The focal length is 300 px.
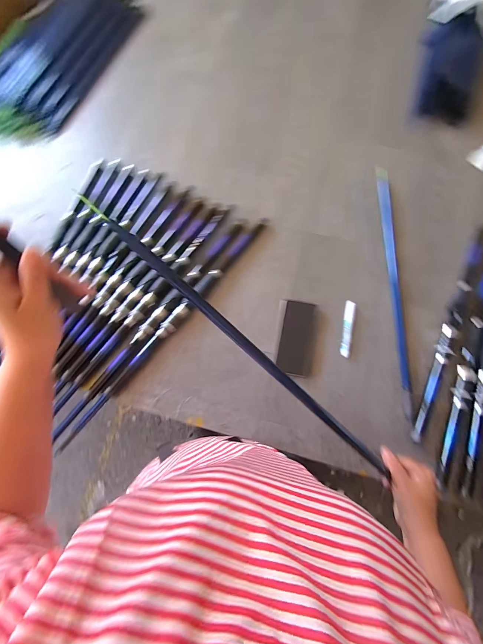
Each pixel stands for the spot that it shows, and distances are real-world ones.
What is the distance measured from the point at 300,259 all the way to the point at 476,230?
411 millimetres

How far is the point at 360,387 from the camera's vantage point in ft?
1.96

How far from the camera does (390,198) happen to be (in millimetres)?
736

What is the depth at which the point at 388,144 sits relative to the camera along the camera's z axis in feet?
2.55

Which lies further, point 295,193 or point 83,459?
point 83,459

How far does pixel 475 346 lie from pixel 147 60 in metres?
1.15

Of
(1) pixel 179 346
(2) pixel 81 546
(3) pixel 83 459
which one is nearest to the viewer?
(2) pixel 81 546

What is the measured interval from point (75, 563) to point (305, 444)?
0.44m

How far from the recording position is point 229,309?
2.110 ft

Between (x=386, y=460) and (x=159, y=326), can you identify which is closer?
(x=386, y=460)

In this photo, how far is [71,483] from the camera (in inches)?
46.24

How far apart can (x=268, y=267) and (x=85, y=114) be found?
721 millimetres

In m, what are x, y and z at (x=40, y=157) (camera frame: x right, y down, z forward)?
(-0.559, -0.452, 0.801)

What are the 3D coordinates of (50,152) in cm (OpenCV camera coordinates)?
(-53.4, -47.0, 80.7)

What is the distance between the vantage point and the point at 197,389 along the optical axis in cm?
58.2

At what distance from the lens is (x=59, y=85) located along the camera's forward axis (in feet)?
2.81

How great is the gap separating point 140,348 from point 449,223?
2.495 ft

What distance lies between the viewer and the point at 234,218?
701 millimetres

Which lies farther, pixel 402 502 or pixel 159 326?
pixel 159 326

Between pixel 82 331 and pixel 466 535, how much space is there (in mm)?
1622

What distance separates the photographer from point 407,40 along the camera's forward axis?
0.91 metres

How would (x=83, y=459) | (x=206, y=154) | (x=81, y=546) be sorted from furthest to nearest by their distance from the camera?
(x=83, y=459) > (x=206, y=154) > (x=81, y=546)

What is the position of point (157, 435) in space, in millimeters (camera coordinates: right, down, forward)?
(-378, 510, 1286)
